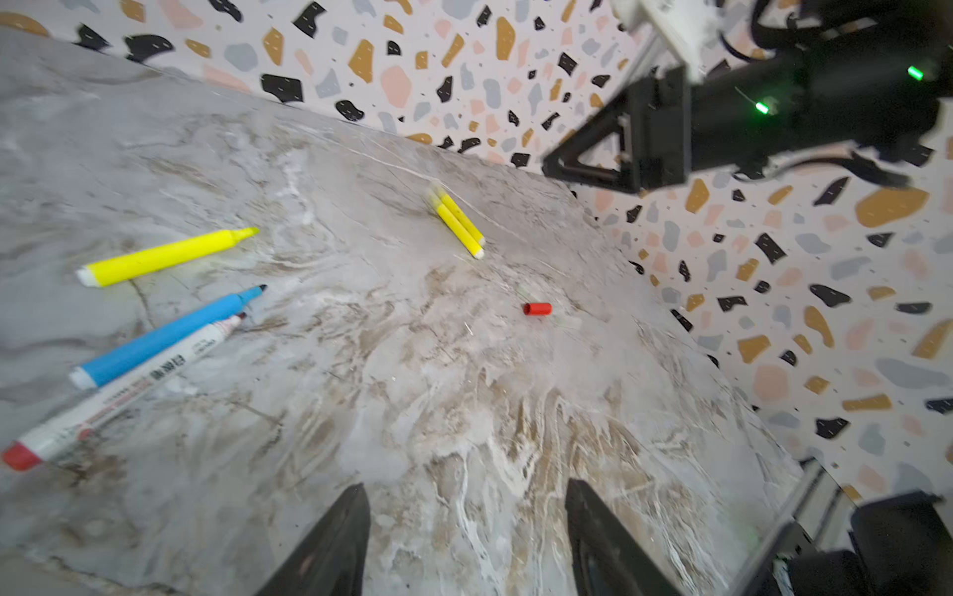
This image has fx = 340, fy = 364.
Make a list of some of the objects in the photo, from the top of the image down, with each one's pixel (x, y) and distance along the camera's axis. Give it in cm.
1. yellow marker: [442, 210]; 48.6 cm
2. yellow marker: [107, 272]; 23.2 cm
3. red marker cap: [529, 309]; 43.7 cm
4. blue marker: [99, 371]; 19.7 cm

